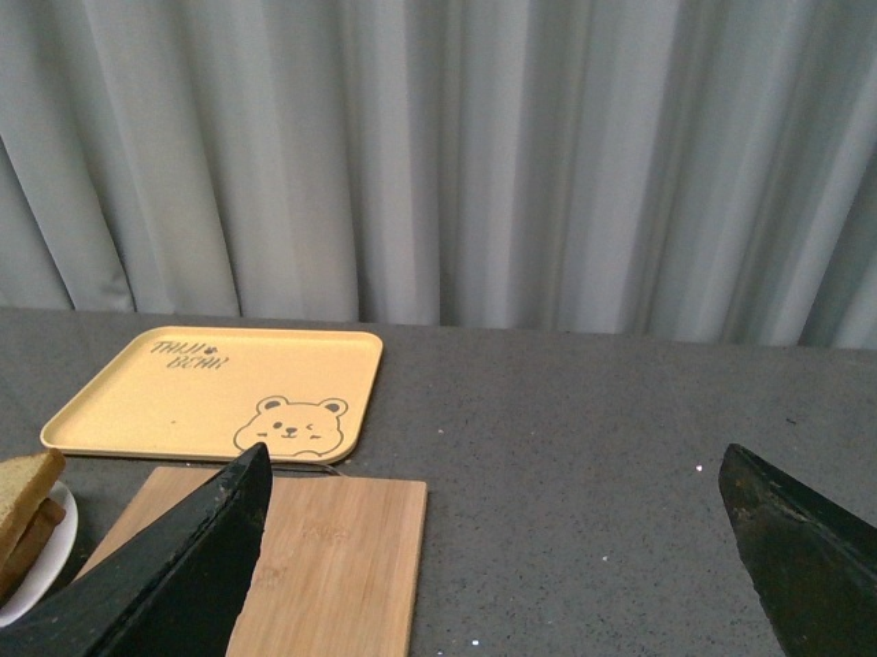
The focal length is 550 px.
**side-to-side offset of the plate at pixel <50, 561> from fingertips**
The TCP must translate sideways to align with the plate at pixel <50, 561>, by 28.7 centimeters to the left.

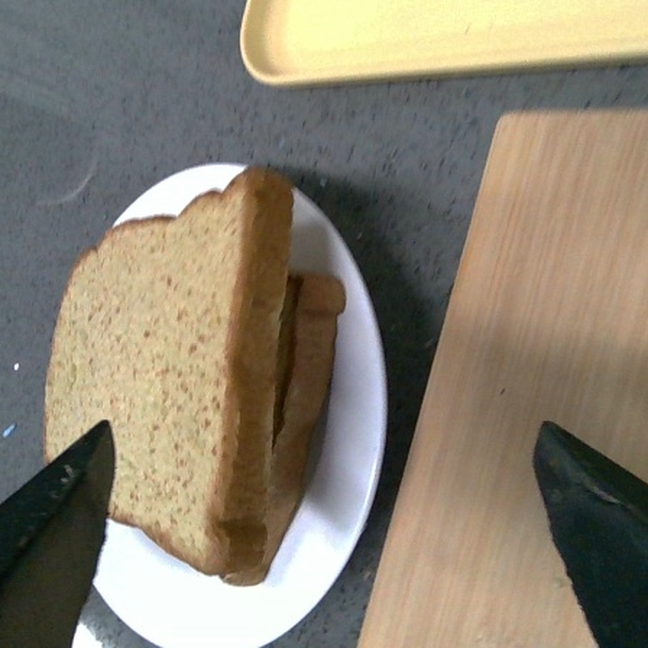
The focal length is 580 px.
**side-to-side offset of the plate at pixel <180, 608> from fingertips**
The TCP must translate sideways to align with the plate at pixel <180, 608>, by 4.2 centimeters to the left.

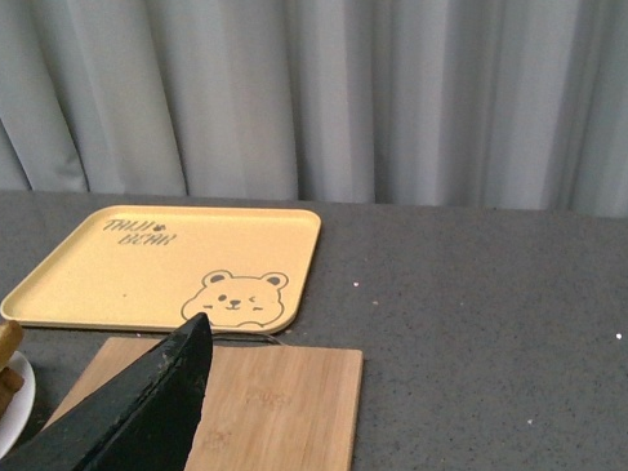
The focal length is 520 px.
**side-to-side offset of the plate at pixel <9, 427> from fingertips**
The TCP must translate sideways to align with the plate at pixel <9, 427>, by 28.5 centimeters to the left.

